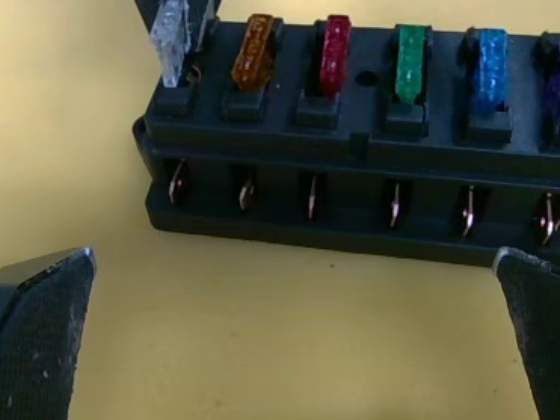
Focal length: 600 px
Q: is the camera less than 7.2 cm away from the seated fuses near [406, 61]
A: no
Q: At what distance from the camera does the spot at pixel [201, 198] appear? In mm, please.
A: 141
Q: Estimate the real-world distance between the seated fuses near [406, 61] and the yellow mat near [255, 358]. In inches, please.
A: 2.7
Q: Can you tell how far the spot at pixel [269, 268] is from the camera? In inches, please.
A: 5.4
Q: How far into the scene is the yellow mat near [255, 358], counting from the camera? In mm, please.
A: 123
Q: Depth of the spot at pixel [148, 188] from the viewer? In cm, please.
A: 15.1
